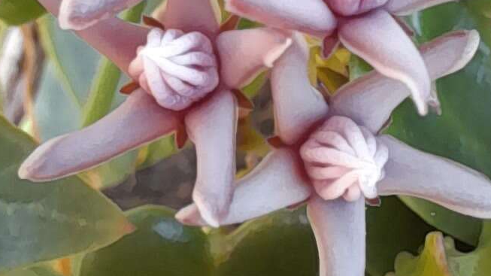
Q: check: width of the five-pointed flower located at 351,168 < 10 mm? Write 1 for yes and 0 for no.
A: 0
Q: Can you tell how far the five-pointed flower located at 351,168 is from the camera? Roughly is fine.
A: 112 mm.
